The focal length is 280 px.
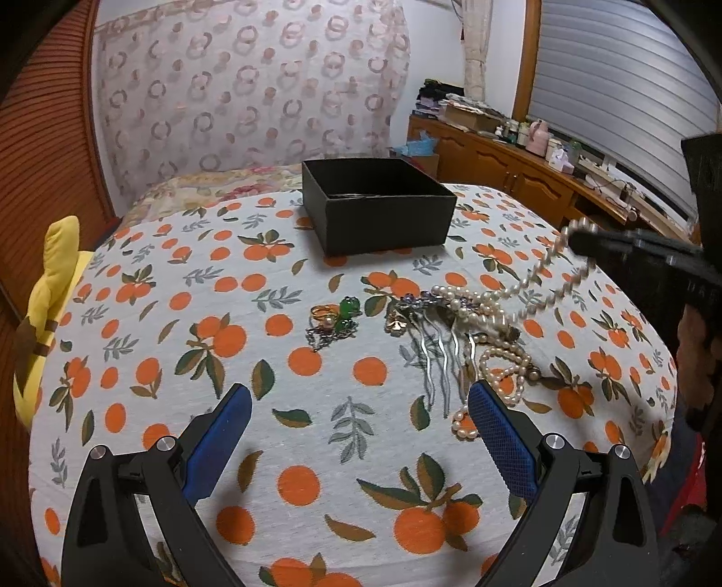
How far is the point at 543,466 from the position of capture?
0.06 m

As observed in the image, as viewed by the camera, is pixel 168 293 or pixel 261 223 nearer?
pixel 168 293

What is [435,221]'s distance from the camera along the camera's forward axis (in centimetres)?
25.1

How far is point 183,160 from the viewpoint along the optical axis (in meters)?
1.49

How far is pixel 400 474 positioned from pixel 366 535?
3.7cm

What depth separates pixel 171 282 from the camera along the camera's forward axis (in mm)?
206

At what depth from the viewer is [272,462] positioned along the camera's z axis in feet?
0.40

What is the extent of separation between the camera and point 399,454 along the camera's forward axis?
131 mm

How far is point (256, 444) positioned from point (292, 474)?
0.083ft

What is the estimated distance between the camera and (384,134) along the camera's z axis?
1.92m

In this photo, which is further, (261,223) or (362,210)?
(261,223)

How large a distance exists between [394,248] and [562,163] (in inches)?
57.02

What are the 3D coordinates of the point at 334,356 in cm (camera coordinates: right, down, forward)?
(-1.7, 3.1, 17.2)

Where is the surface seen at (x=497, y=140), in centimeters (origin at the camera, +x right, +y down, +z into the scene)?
(88.2, -107.3, 138.7)

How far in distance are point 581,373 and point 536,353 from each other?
0.05 m

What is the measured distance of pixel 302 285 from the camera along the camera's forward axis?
216 millimetres

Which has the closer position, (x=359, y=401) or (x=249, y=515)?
(x=249, y=515)
